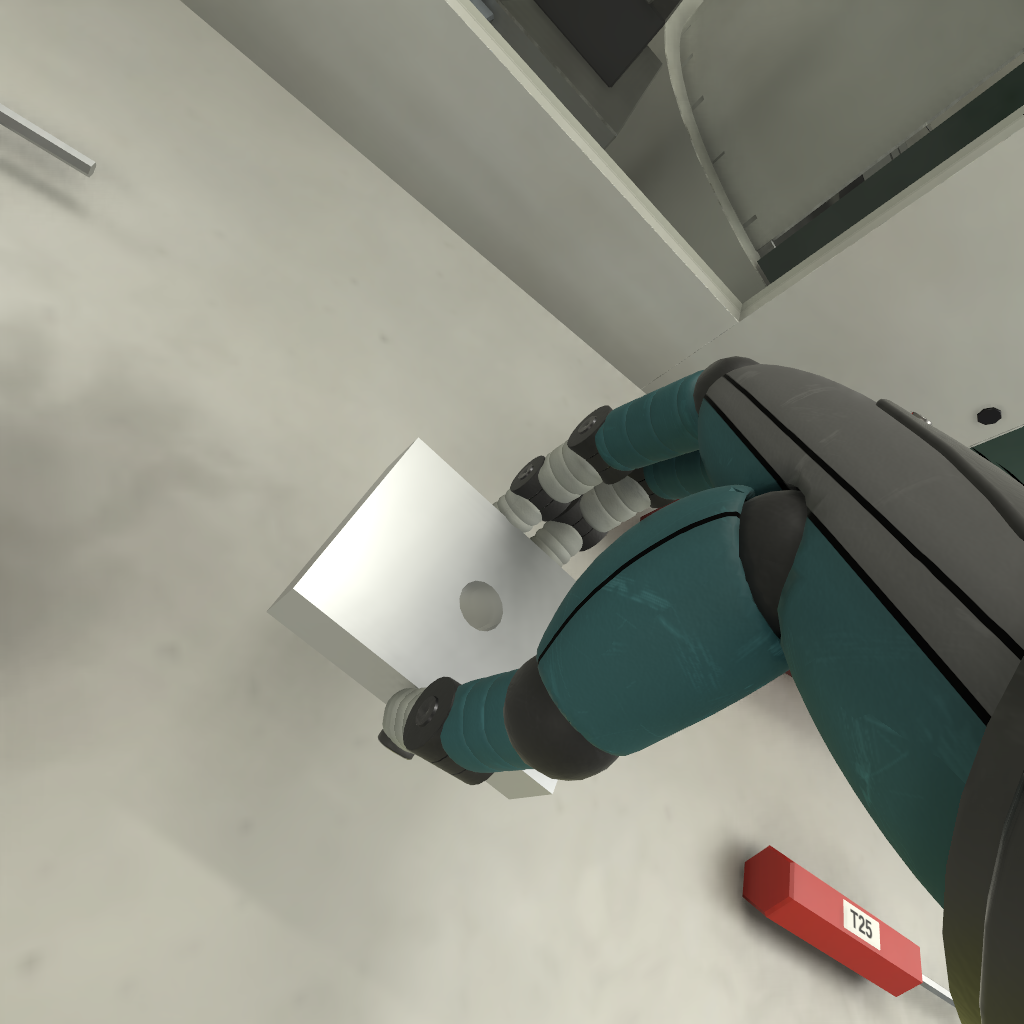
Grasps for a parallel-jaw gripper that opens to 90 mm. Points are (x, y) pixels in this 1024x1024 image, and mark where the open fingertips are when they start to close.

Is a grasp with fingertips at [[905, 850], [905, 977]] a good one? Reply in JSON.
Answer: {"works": false, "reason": "misses"}

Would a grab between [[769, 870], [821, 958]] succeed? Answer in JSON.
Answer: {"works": false, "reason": "too_narrow"}

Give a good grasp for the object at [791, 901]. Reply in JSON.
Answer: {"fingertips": [[819, 991], [820, 875]]}

